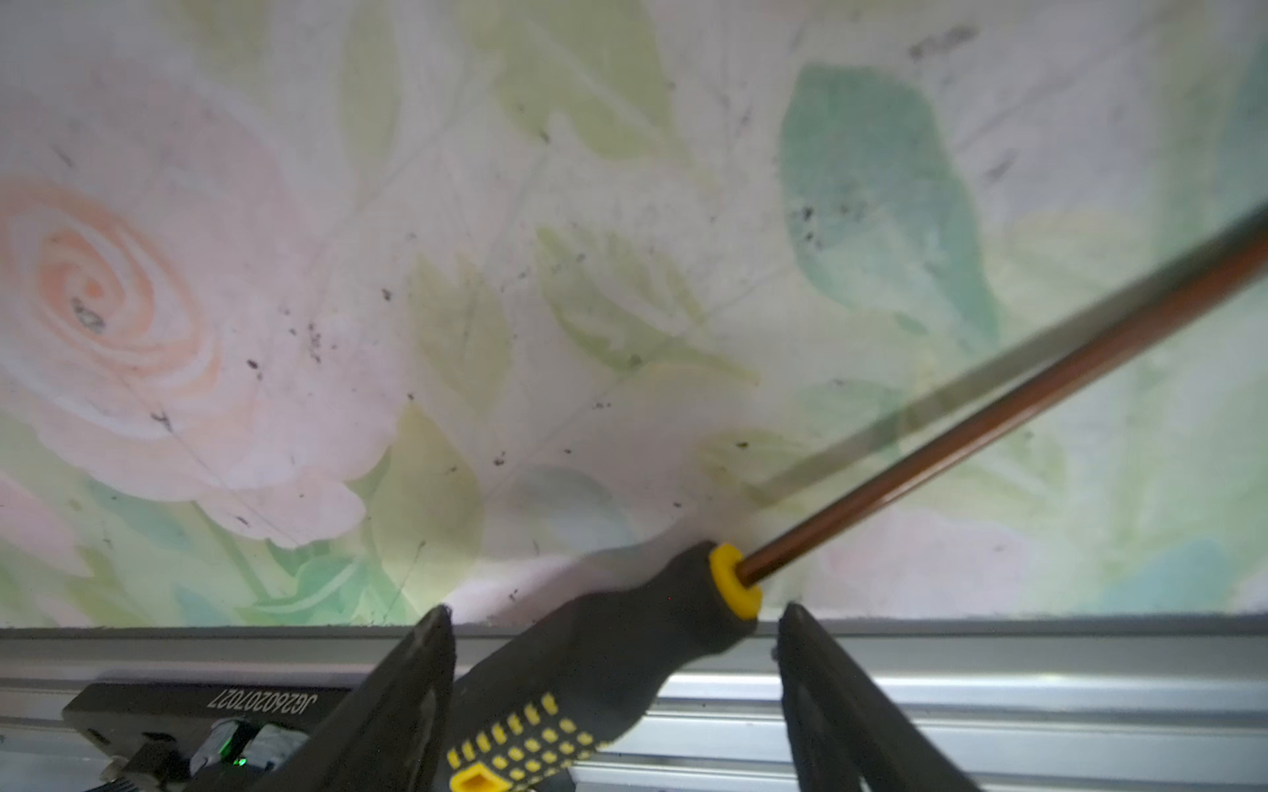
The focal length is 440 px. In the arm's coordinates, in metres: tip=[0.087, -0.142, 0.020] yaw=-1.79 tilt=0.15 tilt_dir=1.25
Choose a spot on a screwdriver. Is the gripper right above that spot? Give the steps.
Screwdriver: pixel (561, 691)
Spot straight below the gripper: (624, 583)
Gap right in the image ≈ -0.012 m
Gap up in the image ≈ -0.016 m
Image right, in the arm's axes = (cos(yaw), sin(yaw)) = (cos(-1.79), sin(-1.79)) = (-0.217, -0.976)
Image up, in the arm's axes = (-sin(yaw), cos(yaw)) = (0.976, -0.217)
Move = gap right × image right + gap up × image up = -0.012 × (-0.217, -0.976) + (-0.016) × (0.976, -0.217) = (-0.013, 0.015) m
New position = tip + move = (0.087, -0.142) + (-0.013, 0.015) = (0.074, -0.127) m
Length of the move = √((-0.013)² + 0.015²) = 0.01985 m
Lined up (within 0.02 m)? 0.01985 < 0.02, so yes
